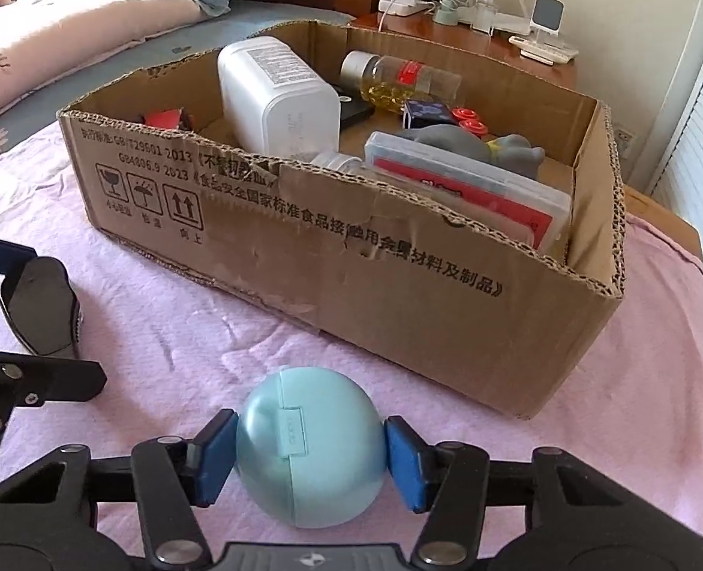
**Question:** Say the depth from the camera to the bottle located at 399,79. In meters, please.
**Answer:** 0.300 m from the camera.

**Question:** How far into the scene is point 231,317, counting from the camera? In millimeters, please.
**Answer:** Looks like 193 mm.

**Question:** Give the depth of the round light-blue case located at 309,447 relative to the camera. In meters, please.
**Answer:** Close to 0.114 m.

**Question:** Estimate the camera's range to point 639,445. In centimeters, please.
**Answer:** I'd estimate 16.7 cm.

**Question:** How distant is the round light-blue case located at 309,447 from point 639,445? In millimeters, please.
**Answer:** About 159 mm, straight-line.

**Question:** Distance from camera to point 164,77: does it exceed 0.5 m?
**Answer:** no

